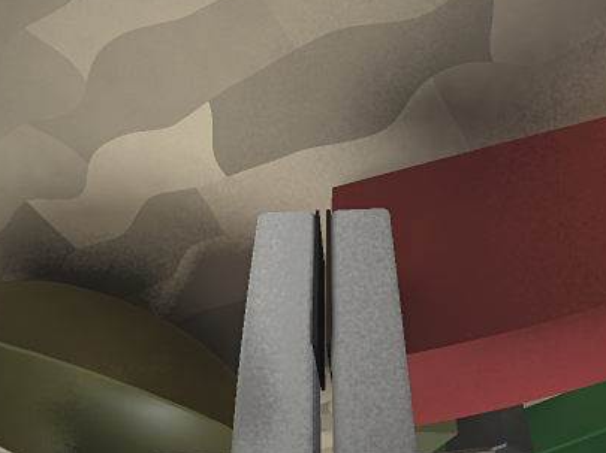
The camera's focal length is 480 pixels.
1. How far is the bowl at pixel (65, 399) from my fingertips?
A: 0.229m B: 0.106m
A
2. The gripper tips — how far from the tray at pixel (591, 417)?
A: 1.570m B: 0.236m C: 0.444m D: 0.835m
B
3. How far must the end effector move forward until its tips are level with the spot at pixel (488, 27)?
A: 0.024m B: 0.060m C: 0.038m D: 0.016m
C
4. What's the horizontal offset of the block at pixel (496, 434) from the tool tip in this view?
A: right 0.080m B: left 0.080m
A
